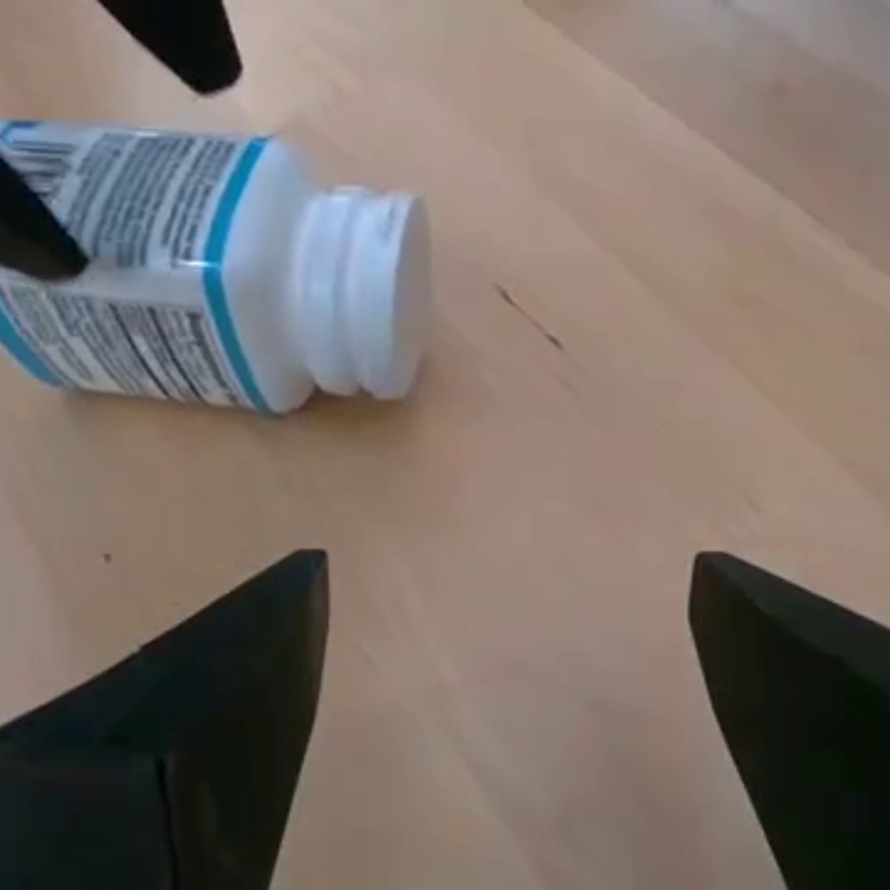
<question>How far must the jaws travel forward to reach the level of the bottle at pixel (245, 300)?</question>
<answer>1.7 inches</answer>
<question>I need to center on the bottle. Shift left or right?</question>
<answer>left</answer>
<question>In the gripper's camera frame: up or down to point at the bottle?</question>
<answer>up</answer>
